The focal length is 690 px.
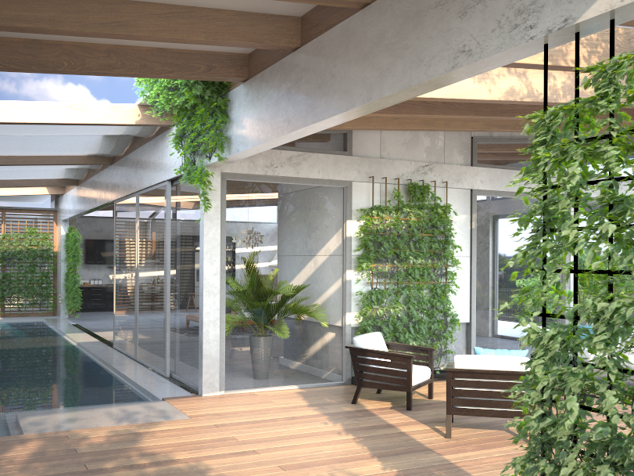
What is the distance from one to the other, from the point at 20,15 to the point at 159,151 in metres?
5.03

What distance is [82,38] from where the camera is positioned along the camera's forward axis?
616cm

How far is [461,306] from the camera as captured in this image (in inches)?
391

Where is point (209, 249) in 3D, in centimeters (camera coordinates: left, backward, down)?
(127, -816, 13)

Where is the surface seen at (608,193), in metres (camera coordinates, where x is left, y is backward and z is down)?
(-1.32, -3.19, -0.20)

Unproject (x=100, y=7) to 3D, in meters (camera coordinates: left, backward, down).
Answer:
(1.62, -5.20, -1.72)

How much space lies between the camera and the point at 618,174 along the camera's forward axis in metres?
3.12

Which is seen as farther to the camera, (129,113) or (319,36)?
(129,113)

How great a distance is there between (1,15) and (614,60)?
4.02 meters

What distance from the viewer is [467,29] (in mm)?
4010

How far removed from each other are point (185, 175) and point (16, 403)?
3.32 m

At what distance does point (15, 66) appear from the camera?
19.7 feet

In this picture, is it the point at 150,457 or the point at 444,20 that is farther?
the point at 150,457

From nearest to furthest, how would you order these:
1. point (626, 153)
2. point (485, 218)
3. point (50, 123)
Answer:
point (626, 153)
point (50, 123)
point (485, 218)

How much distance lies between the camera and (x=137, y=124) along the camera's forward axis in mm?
9105

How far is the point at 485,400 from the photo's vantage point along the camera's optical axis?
6.24 m

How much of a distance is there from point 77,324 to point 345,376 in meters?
10.4

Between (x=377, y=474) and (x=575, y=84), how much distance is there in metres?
3.14

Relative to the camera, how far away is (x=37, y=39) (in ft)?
20.0

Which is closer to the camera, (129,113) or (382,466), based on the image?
(382,466)

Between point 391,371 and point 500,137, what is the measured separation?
445 cm

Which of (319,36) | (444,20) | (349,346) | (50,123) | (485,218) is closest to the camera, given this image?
(444,20)

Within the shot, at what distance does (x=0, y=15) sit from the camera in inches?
192
